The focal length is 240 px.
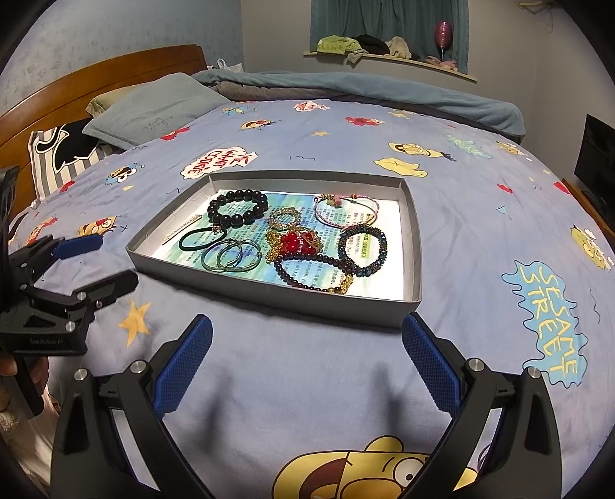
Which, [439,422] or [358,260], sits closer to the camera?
[439,422]

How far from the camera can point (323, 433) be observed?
0.12 meters

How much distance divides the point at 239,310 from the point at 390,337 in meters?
0.12

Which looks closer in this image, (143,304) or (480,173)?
(143,304)

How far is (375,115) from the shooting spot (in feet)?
2.41

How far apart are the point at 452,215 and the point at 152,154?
0.73m

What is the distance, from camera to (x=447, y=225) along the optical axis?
251mm

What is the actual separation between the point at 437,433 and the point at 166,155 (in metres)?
0.73

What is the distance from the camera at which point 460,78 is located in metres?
1.35

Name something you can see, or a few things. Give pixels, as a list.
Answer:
- black bead bracelet (237, 207)

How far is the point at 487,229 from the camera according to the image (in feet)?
0.80

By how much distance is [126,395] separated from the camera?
0.145ft

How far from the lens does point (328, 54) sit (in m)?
1.61

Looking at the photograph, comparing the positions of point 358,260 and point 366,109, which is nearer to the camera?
point 358,260

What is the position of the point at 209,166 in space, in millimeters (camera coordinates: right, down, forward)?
(-194, -174, 434)

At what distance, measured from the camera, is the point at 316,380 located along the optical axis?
14.0cm

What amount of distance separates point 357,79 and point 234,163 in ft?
2.92

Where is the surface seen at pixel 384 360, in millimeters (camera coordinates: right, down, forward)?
(55, 75, 144)
